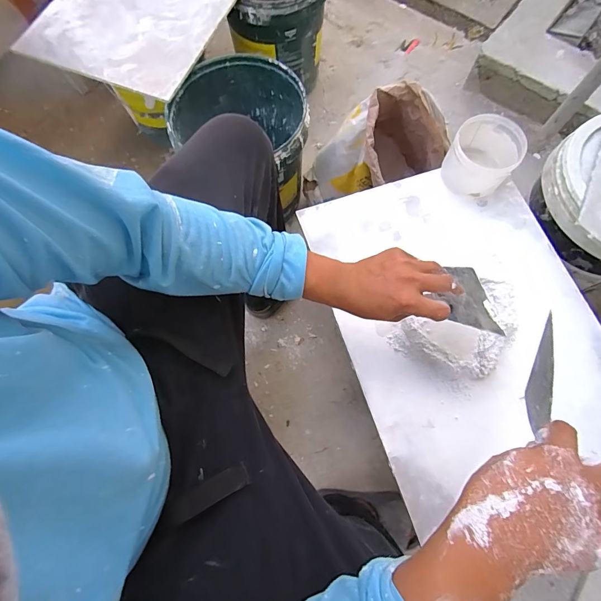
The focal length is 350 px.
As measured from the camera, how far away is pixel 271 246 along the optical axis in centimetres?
38.7

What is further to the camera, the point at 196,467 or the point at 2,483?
the point at 196,467

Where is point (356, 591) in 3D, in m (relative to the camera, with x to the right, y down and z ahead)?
(0.045, 0.235, 0.284)

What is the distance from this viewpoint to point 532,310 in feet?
1.96

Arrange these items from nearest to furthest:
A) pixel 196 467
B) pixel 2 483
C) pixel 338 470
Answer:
pixel 2 483 → pixel 196 467 → pixel 338 470

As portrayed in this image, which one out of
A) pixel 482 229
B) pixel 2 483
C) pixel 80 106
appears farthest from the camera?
pixel 80 106

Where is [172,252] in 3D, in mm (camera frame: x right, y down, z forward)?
(-125, -47, 346)

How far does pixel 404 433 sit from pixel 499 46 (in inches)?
49.71

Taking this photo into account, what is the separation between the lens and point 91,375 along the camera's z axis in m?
0.31

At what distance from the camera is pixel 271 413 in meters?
0.86

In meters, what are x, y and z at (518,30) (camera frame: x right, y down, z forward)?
(0.706, -0.875, 1.141)

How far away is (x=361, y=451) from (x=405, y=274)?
22.88 inches

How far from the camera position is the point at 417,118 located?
0.78 metres

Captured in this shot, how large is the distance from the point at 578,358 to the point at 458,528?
46.9 centimetres

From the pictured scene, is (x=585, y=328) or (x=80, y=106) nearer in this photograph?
(x=585, y=328)

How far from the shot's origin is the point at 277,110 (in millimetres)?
910

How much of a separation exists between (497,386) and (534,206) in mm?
405

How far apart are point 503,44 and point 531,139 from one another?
1.030ft

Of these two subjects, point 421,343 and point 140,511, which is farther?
point 421,343

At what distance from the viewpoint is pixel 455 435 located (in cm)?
53.5

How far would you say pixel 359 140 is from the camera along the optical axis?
30.64 inches

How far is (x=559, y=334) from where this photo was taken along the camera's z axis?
0.58 meters

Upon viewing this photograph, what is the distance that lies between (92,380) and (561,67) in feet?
5.04
